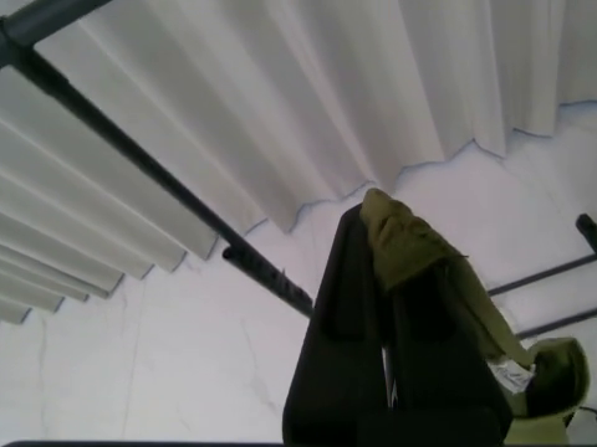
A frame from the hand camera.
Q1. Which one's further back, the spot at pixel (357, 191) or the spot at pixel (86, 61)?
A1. spot at pixel (357, 191)

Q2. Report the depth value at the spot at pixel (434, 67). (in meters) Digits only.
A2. 1.13

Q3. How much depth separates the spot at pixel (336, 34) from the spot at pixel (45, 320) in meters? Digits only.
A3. 0.93

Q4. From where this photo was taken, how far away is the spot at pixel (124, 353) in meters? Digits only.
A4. 1.66

